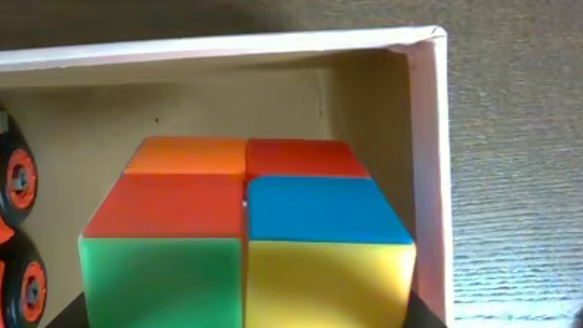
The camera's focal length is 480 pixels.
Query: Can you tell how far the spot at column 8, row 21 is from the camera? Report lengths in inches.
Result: Looks like 6.9 in.
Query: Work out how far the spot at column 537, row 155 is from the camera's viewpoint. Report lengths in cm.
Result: It's about 21.5 cm away.
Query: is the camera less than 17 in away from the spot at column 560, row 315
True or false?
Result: True.
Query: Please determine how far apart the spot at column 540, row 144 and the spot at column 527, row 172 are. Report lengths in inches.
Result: Approximately 0.5 in.
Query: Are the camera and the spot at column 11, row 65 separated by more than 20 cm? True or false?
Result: False.
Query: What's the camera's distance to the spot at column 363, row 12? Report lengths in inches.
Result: That's 7.7 in.
